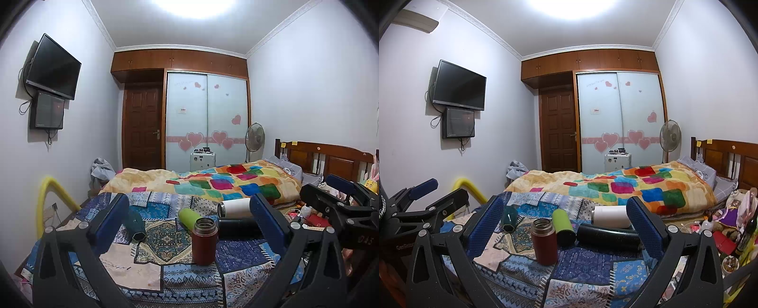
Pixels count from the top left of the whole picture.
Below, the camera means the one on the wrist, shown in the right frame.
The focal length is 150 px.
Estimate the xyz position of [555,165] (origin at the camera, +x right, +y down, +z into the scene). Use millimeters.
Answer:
(-182, 181, 3220)

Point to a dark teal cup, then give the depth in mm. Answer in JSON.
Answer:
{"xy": [509, 220], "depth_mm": 468}

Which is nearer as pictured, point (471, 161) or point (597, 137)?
point (471, 161)

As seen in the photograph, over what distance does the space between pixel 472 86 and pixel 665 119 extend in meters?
2.82

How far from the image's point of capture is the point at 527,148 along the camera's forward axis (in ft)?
9.20

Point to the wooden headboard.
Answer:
(718, 159)

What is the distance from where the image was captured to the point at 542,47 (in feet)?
6.90

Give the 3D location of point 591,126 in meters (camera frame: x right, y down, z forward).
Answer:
(0.445, -0.504, 2.336)

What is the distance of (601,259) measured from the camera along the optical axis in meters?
0.32

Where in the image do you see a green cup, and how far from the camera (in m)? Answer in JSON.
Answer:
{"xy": [562, 224], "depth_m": 0.423}

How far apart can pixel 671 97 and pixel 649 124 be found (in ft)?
1.99

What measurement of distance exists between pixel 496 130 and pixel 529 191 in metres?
1.33

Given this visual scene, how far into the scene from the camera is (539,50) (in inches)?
86.98

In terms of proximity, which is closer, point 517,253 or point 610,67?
point 517,253

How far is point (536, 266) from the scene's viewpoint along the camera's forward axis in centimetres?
29.8

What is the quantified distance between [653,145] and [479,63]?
9.286 ft

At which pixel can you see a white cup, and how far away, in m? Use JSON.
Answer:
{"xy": [611, 217], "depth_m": 0.437}

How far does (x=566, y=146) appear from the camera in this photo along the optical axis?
309.8 centimetres

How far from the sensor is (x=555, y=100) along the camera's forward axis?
303.7 cm

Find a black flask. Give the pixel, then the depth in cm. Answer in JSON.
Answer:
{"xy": [606, 235], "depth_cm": 35.1}

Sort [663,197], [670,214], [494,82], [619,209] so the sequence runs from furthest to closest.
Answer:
[494,82] > [663,197] > [670,214] > [619,209]

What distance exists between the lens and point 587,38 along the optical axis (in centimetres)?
183.9
